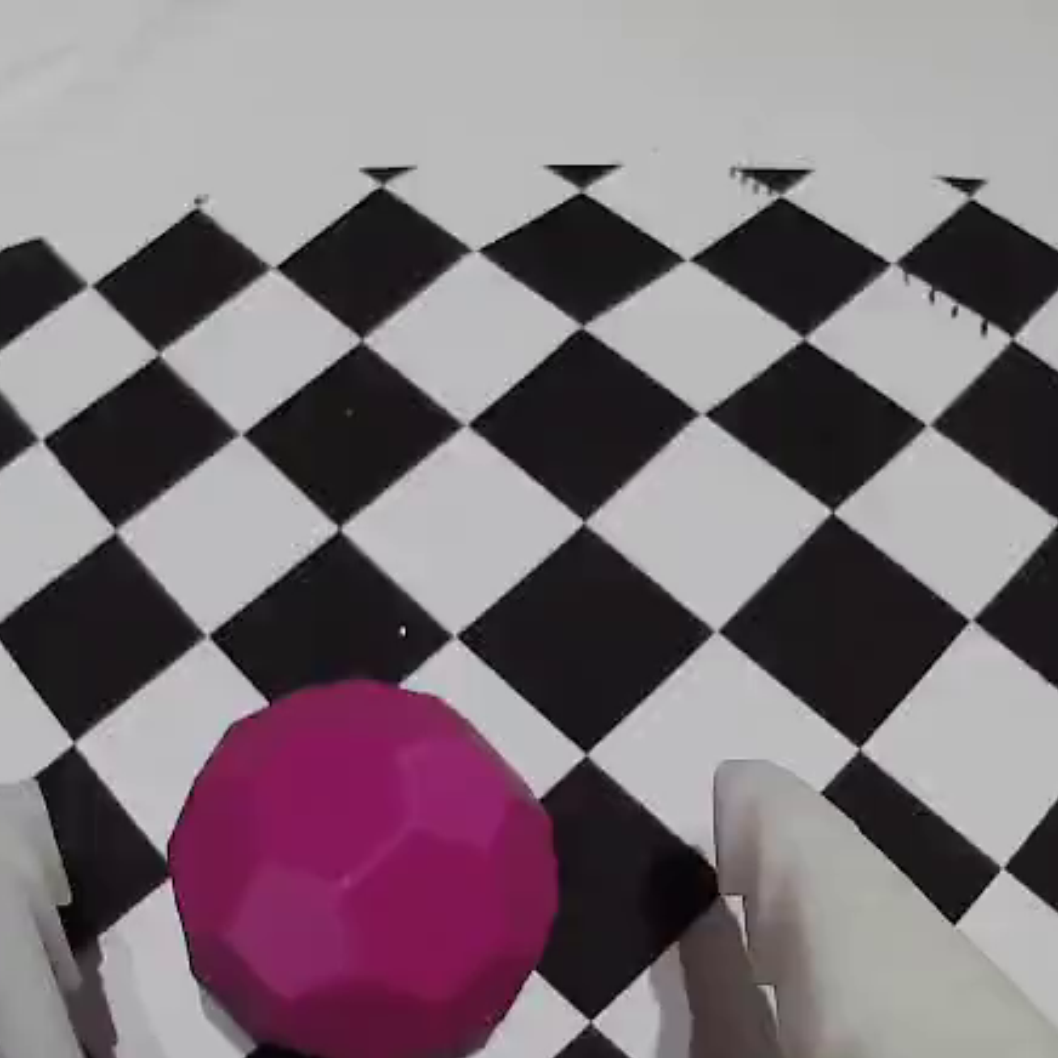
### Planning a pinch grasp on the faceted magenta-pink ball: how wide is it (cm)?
For the faceted magenta-pink ball, the width is 3.2 centimetres.

